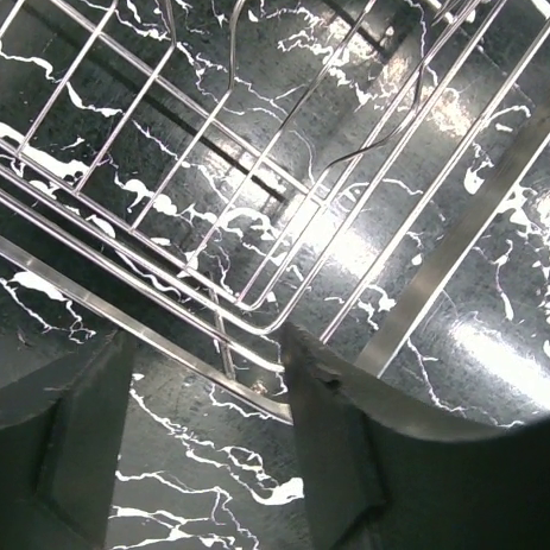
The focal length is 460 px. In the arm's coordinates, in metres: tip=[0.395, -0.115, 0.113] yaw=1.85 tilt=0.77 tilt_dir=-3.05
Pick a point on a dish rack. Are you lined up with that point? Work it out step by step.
Dish rack: at (144, 255)
Spot straight below the gripper: (178, 283)
Error right in the picture ≈ -0.018 m
Error up in the picture ≈ 0.016 m
Picture right, in the arm's axes = (cos(yaw), sin(yaw)) = (cos(1.85), sin(1.85)) = (-0.276, 0.961)
Picture up, in the arm's axes = (-sin(yaw), cos(yaw)) = (-0.961, -0.276)
Move = error right × picture right + error up × picture up = -0.018 × (-0.276, 0.961) + 0.016 × (-0.961, -0.276) = (-0.010, -0.022) m
Goal = tip + move = (0.395, -0.115) + (-0.010, -0.022) = (0.385, -0.137) m
Length of the move = √((-0.010)² + (-0.022)²) = 0.024 m
Lined up (within 0.02 m)? 0.024 ≥ 0.02, so no
